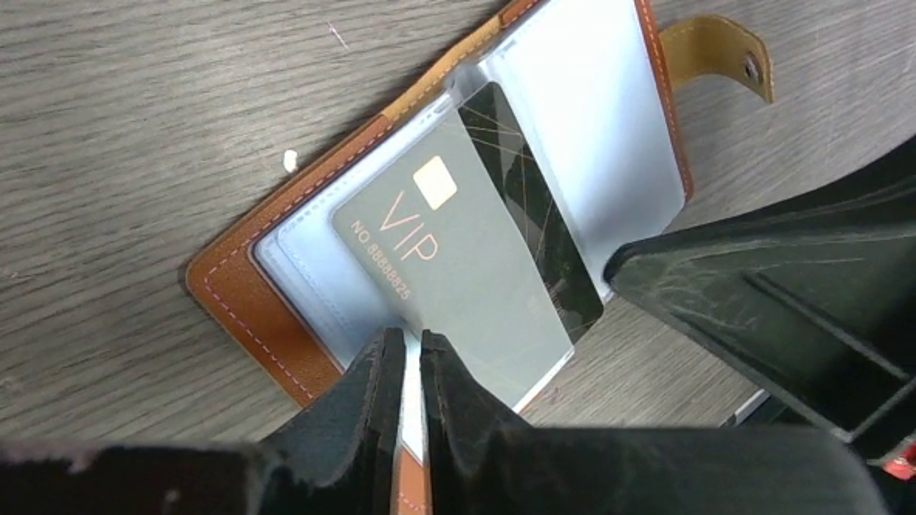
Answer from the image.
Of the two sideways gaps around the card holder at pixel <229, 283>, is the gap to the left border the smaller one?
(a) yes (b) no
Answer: a
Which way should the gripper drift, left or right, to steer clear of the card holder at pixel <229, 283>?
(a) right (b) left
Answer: a
